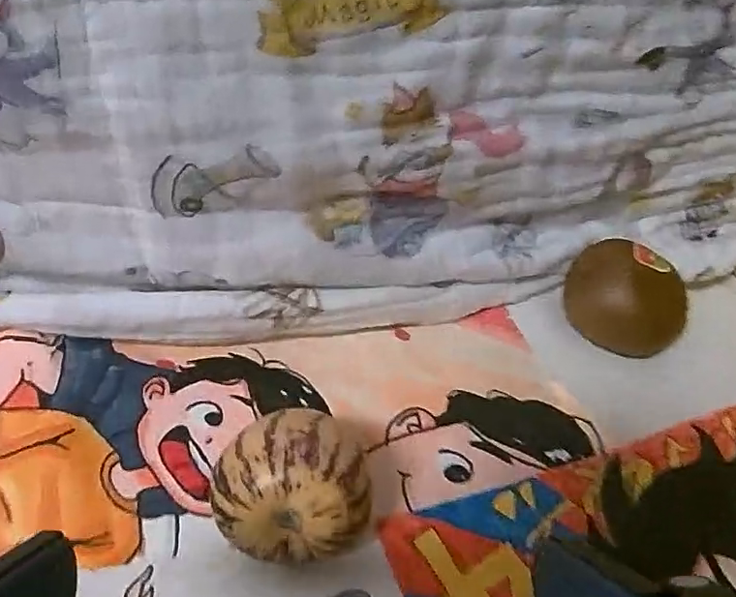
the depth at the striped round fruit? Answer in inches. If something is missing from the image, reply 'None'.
8.3in

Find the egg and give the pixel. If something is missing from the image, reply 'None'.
None

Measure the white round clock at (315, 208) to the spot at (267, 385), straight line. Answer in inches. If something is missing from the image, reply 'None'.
None

